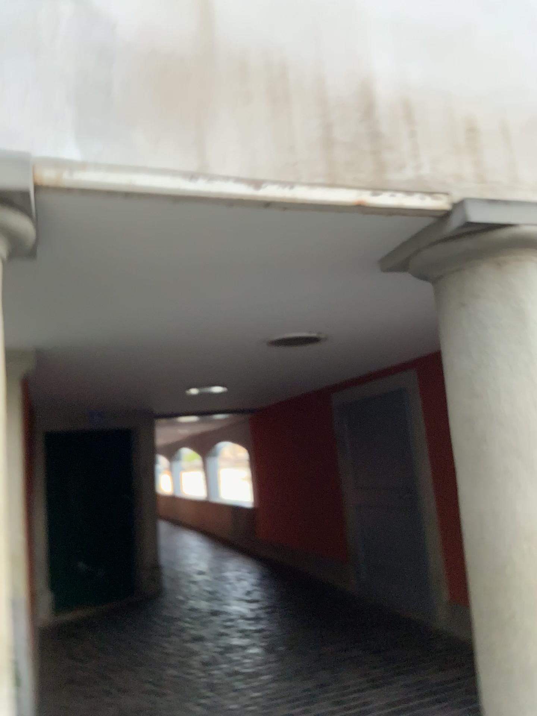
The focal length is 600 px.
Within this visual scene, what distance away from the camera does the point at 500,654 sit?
1.74 m

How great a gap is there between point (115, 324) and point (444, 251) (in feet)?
5.50

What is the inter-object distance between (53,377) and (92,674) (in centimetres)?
205

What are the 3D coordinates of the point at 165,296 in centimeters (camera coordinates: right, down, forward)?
(-42, -22, 250)

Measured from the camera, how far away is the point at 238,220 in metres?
1.77

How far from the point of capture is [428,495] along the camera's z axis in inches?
187

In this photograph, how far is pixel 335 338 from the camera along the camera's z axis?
3717 mm

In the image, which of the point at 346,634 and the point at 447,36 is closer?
the point at 447,36

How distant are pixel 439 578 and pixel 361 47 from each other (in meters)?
4.12

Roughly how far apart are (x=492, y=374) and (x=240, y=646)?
11.6 ft

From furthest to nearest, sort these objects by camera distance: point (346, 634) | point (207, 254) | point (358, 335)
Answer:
1. point (346, 634)
2. point (358, 335)
3. point (207, 254)

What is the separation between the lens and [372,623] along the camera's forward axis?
15.9ft

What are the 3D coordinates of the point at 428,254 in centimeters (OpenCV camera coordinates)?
(52, -31, 194)

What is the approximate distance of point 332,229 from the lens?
1890mm

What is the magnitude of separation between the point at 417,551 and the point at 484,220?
3.80m

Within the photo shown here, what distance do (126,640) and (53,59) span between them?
4.46m

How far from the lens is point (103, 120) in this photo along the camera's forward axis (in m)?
1.48

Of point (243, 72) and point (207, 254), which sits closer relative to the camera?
point (243, 72)

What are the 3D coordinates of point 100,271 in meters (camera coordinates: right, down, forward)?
(-0.59, -0.28, 2.13)

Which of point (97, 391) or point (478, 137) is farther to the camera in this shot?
point (97, 391)

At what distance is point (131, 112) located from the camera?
4.96 ft

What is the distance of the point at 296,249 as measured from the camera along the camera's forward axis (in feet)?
6.69

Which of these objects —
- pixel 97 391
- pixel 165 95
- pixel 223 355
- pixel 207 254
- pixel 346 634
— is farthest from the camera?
pixel 97 391
